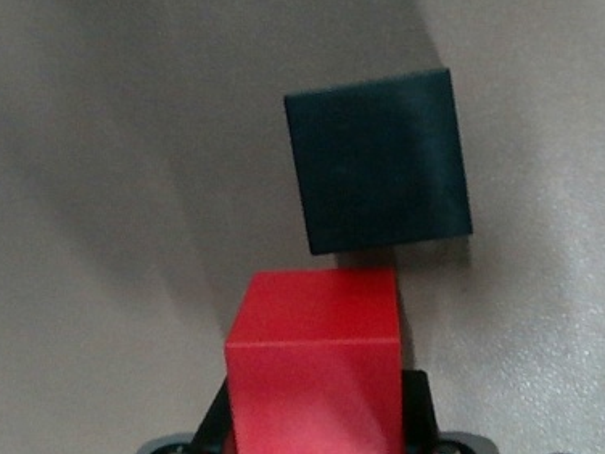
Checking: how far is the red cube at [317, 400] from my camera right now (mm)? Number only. 134
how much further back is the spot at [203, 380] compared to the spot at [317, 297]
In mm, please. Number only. 35
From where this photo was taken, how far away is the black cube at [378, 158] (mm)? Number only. 133
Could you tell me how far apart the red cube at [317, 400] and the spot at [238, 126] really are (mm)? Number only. 73
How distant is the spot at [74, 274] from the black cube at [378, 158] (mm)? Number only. 102
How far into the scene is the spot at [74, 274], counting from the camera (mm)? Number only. 188
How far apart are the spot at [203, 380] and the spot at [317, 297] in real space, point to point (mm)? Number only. 55
